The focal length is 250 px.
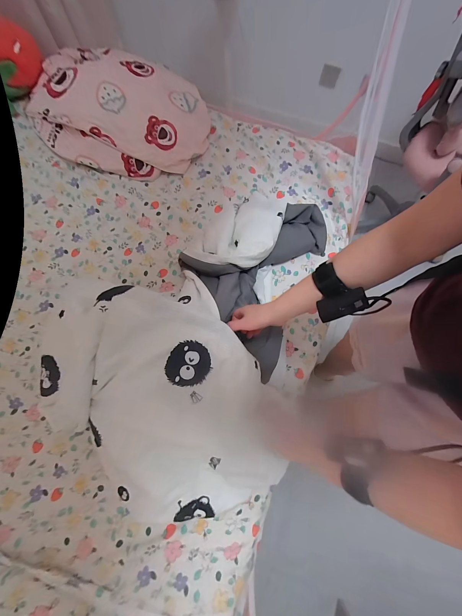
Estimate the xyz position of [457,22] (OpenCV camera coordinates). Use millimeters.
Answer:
(626, -789, 695)

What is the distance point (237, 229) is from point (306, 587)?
4.689ft

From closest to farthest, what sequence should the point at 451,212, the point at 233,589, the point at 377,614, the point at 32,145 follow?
the point at 451,212
the point at 233,589
the point at 32,145
the point at 377,614

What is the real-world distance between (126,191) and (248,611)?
1.25 m

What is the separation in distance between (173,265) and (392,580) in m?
1.60

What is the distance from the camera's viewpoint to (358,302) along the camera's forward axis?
36.1cm

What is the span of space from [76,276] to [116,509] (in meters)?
0.64

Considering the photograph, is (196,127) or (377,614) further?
(377,614)

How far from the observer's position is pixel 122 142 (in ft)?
2.63

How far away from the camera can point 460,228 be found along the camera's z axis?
0.28 metres

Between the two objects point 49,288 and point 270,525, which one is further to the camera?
point 270,525

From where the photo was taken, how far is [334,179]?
849 millimetres

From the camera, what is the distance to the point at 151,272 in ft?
2.50

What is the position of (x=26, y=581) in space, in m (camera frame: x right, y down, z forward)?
(-0.435, 0.583, 0.534)

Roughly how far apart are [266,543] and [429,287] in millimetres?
1279

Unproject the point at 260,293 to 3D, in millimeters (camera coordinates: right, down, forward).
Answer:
(80, -40, 686)

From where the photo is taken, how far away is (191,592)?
0.55m

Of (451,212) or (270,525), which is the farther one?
(270,525)

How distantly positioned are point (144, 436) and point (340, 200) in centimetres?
85.2

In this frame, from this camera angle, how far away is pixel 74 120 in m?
0.79

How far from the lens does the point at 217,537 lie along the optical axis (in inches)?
22.75

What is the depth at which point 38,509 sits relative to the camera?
0.60 m

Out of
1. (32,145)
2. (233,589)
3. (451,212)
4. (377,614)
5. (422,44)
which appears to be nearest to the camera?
(451,212)
